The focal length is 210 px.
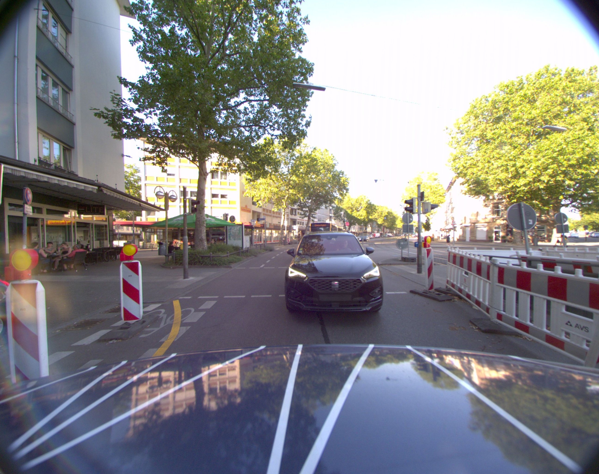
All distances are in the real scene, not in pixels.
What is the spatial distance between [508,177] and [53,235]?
224 ft

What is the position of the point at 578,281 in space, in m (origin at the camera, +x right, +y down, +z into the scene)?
(4.06, 0.62, 3.07)

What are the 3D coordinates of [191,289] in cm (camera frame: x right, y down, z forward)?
(-354, 160, 680)

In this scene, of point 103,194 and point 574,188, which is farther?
point 574,188

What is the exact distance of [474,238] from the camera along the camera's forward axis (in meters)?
41.5

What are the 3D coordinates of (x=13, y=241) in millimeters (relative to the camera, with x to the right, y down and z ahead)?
(-11778, 65, 8630)

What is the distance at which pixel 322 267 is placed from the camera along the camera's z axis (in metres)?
4.17

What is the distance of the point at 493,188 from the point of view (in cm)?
2539

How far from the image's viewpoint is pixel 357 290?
131 inches

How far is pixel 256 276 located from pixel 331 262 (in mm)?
5024

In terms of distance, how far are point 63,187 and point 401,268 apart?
13653 mm

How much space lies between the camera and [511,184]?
2844 cm

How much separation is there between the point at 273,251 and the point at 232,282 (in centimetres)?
1364

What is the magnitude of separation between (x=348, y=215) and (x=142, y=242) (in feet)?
200

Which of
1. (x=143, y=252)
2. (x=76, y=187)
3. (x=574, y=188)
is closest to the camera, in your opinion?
(x=76, y=187)

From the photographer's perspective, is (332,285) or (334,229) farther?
(334,229)

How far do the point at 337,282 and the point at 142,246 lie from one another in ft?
109

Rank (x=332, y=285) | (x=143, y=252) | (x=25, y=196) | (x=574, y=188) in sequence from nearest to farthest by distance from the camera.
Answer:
(x=332, y=285)
(x=25, y=196)
(x=143, y=252)
(x=574, y=188)

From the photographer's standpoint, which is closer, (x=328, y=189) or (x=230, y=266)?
(x=230, y=266)

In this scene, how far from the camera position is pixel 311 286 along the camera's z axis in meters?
3.43

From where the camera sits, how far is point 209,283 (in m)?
7.66

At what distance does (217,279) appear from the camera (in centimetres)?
829

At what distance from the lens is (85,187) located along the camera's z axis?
8184mm
